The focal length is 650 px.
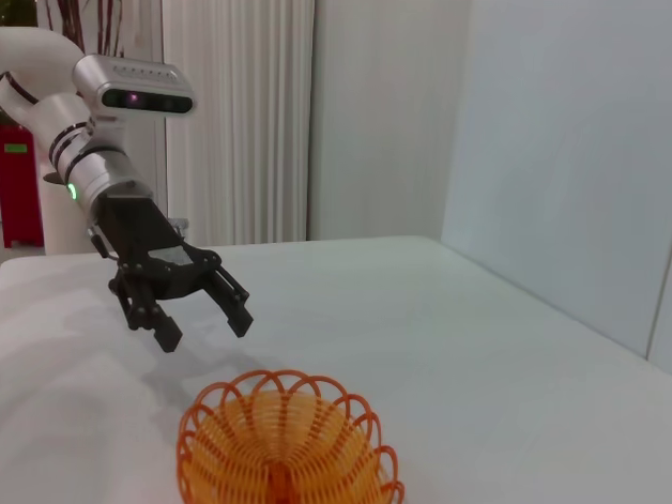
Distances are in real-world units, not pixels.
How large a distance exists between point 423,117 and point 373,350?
0.540m

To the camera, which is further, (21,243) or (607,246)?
(21,243)

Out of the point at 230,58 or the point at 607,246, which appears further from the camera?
the point at 230,58

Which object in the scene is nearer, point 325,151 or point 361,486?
point 361,486

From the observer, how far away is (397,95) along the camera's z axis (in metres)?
1.134

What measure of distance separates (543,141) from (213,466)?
53.9 cm

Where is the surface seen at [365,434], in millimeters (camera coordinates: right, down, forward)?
(19, 121, 428)

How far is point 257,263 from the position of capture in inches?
33.19

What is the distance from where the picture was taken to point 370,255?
900mm

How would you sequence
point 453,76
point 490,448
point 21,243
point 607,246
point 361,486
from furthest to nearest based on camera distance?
point 21,243 > point 453,76 > point 607,246 > point 490,448 > point 361,486

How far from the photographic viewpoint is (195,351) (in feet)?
1.966

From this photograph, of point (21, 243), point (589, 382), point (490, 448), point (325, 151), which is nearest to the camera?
point (490, 448)

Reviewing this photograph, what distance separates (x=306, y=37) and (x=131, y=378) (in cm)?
117.8

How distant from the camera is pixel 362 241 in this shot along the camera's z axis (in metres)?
0.969

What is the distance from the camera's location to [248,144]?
63.00 inches

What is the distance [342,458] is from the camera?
0.425m

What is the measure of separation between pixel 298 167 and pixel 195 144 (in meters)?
0.259

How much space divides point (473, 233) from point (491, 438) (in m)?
0.459

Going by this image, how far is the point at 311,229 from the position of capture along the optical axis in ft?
5.503

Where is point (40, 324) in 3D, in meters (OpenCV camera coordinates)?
(-0.288, 0.071, 0.642)

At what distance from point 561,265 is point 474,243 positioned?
180 mm

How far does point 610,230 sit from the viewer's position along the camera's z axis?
26.19 inches

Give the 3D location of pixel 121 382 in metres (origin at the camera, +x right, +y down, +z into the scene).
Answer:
(-0.177, 0.108, 0.540)
